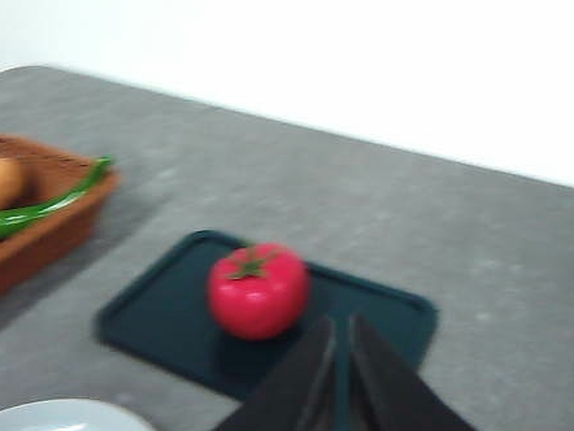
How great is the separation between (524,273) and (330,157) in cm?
29.6

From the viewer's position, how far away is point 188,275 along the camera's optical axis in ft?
1.867

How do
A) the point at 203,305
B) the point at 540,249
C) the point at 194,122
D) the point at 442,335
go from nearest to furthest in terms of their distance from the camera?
the point at 442,335, the point at 203,305, the point at 540,249, the point at 194,122

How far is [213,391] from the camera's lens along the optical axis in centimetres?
46.1

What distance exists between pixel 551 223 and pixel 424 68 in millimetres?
242

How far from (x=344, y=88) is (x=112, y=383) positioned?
47.7 cm

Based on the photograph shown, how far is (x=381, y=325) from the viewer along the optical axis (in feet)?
1.670

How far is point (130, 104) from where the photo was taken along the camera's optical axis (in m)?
0.897

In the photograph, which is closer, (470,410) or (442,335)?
(470,410)

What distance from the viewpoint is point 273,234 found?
625 millimetres

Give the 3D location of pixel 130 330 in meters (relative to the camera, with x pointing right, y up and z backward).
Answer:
(-0.130, -0.096, -0.511)

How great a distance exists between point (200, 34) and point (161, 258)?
0.396 meters

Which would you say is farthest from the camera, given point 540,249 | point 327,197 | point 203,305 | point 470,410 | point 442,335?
point 327,197

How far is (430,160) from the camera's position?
0.754 m

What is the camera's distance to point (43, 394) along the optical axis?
1.524 feet

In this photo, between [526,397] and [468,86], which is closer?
[526,397]

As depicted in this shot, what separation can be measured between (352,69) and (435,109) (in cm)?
12.1

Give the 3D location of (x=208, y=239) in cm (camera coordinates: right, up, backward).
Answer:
(-8.0, -2.5, -61.3)

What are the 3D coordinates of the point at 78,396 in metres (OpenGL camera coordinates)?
(-0.155, -0.135, -0.461)

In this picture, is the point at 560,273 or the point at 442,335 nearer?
the point at 442,335

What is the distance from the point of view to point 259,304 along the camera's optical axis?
18.06 inches

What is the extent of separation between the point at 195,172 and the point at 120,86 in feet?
1.017

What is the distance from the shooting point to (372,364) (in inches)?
3.86
